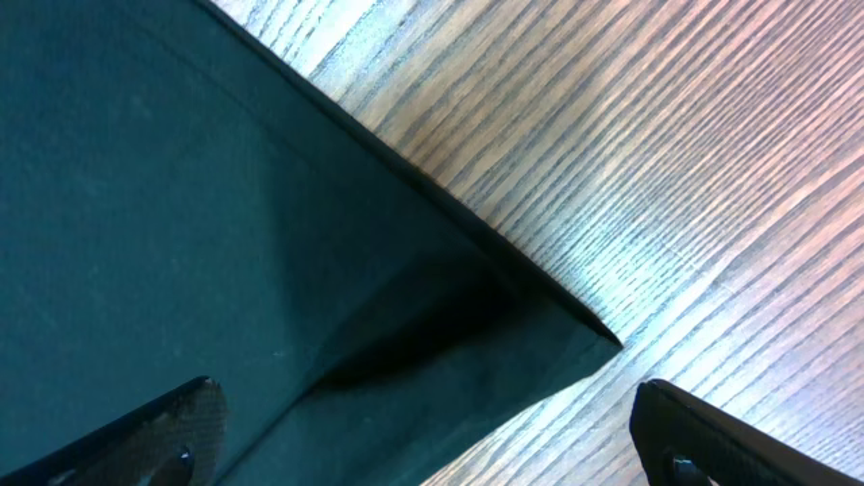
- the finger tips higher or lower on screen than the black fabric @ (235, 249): lower
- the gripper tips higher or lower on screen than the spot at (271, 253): lower
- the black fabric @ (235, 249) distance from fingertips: 107 mm
